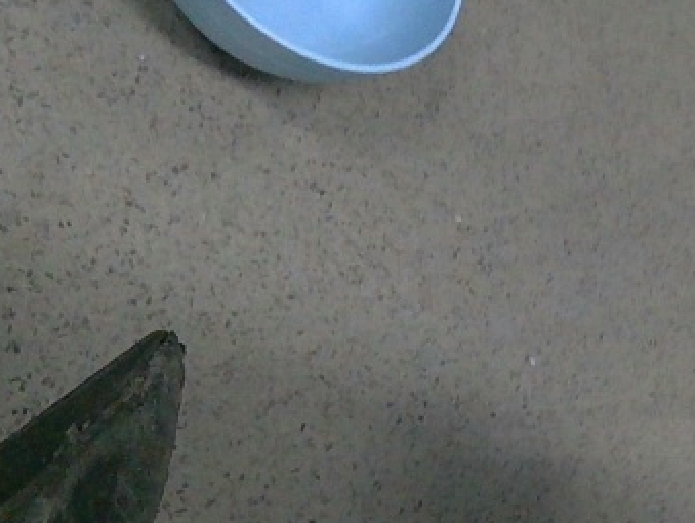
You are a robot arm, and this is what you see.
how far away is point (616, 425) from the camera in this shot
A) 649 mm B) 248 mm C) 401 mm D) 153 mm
C) 401 mm
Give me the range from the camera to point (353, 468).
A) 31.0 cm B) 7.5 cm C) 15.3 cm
A) 31.0 cm
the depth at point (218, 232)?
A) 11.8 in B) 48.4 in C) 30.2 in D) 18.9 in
A) 11.8 in
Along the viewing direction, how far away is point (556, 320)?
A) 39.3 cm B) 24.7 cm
A) 39.3 cm
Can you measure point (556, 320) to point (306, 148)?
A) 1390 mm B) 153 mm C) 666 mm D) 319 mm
B) 153 mm
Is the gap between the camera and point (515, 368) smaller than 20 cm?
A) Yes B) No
B) No
